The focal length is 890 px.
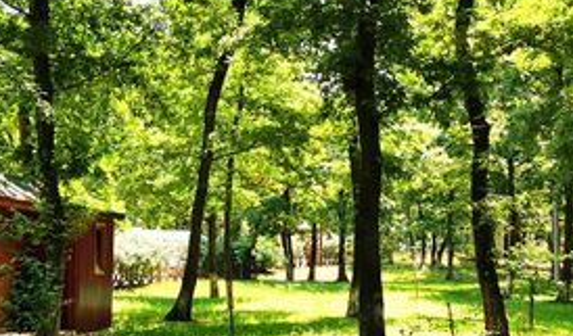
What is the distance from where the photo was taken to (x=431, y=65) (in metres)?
11.7

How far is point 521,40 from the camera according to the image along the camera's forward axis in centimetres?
1339

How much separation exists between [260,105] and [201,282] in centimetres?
1982

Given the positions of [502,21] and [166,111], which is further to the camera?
[166,111]

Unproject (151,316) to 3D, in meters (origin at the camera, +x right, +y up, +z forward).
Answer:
(-3.57, -3.93, 23.26)

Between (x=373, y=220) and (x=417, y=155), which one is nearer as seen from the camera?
(x=373, y=220)

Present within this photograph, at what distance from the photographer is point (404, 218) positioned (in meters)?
55.8

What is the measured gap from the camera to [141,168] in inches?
961

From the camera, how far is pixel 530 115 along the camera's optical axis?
20.8 meters

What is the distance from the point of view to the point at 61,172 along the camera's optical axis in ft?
45.1

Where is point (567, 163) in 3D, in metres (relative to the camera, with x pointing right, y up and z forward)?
(7.01, 0.09, 23.37)

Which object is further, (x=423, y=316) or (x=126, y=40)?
(x=423, y=316)

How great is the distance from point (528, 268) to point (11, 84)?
918cm

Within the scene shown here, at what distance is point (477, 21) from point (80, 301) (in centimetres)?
995

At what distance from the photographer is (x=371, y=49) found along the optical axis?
37.4ft

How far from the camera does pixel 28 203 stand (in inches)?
747

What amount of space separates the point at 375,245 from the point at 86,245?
9013 mm

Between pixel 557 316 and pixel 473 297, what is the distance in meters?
8.06

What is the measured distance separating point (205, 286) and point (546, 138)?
1878 centimetres

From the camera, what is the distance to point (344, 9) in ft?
36.3

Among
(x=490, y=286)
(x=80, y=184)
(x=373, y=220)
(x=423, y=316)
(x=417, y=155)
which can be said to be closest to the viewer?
(x=373, y=220)

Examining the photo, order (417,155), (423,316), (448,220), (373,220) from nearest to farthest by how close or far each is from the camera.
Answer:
1. (373,220)
2. (423,316)
3. (417,155)
4. (448,220)

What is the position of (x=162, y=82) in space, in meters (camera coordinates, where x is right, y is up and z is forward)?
(-2.92, 2.00, 20.70)
